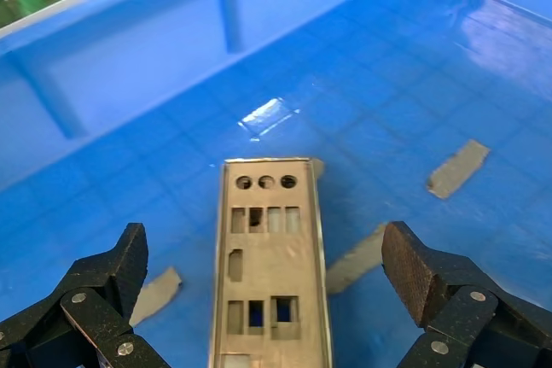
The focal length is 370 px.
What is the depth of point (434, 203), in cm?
18.4
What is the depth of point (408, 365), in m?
0.079
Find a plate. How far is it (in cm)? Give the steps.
Pixel: (269, 282)
Opposite edges: (216, 274), (324, 270)
Apparent size = √((324 − 216)² + (274 − 270)²) = 108 px
Real size ≈ 4.5 cm
Depth = focal length × real size ÷ apparent size = 370 × 4.5 ÷ 108 = 15.4 cm
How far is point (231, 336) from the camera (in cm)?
14.4
